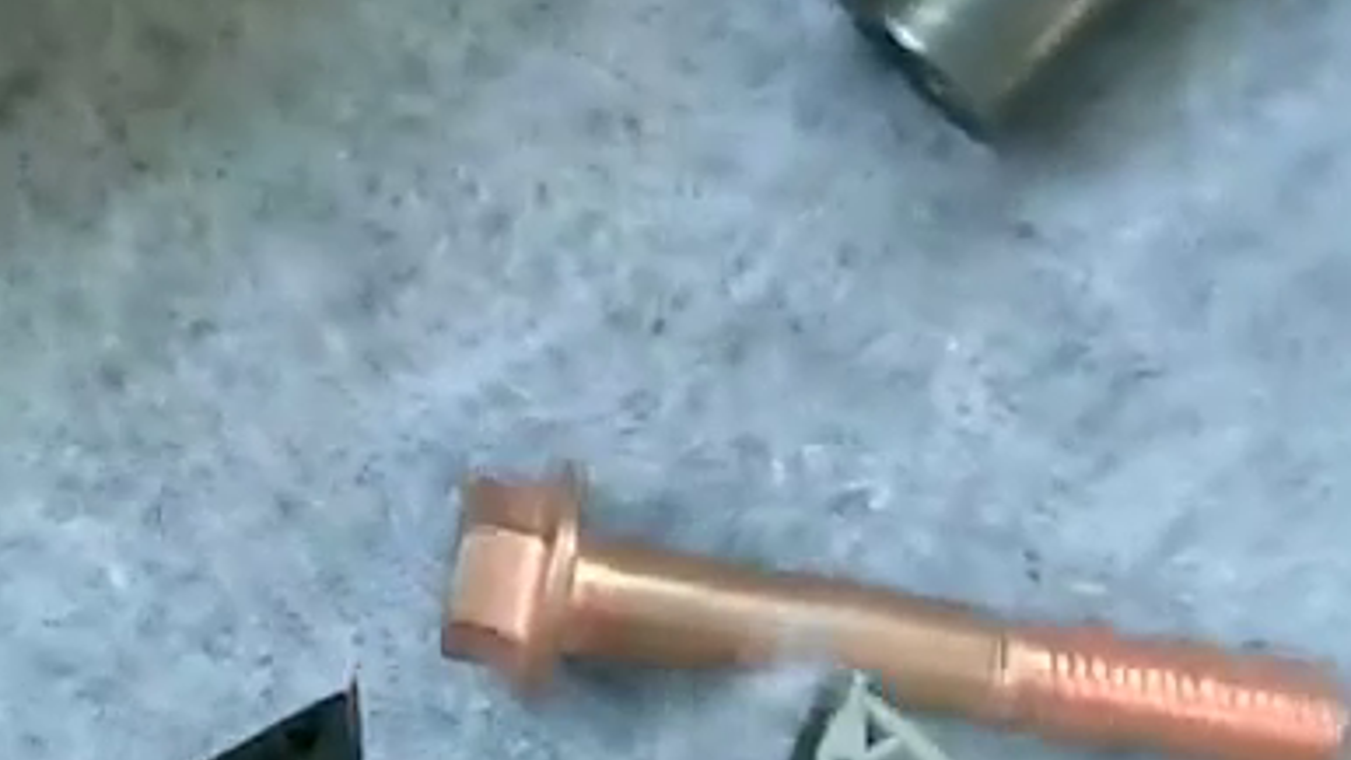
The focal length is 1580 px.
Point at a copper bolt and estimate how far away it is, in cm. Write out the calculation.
Position in the image: (862, 646)
Opposite edges: (457, 566), (1335, 679)
Apparent span = √((1335 - 457)² + (679 - 566)²) = 885 px
Physical span ≈ 7.3 cm
Distance = focal length · physical span / apparent span = 1580 · 7.3 / 885 = 13.0 cm
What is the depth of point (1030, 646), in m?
0.13
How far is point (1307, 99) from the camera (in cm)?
11.9
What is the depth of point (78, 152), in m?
0.13
